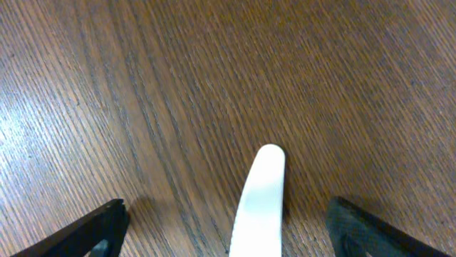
- left or right the pale utensil at pixel (260, 200): right
